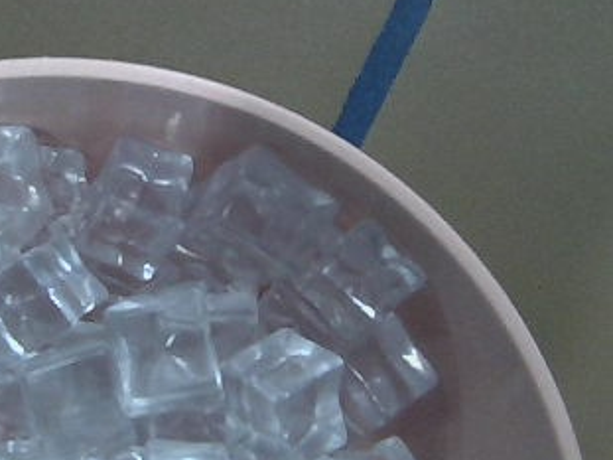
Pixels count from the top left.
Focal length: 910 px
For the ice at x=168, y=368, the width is 21 millimeters.
